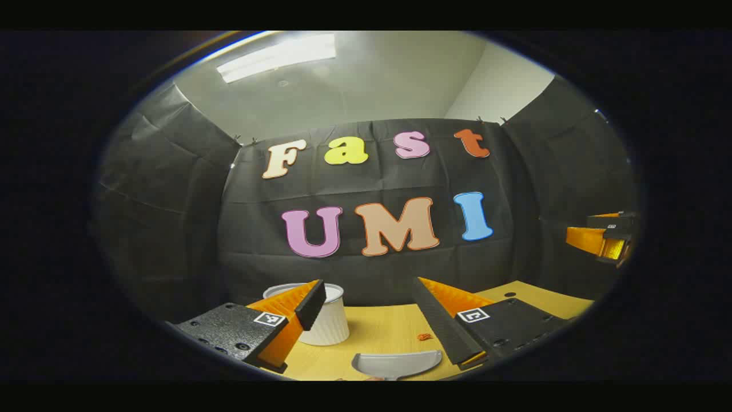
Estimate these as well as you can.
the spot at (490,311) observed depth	0.058 metres
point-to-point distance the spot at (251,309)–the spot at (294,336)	0.029 metres
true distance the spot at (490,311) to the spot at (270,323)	0.105 metres
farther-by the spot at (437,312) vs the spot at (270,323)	0.029 metres
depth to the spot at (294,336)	0.069 metres
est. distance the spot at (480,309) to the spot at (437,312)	0.031 metres
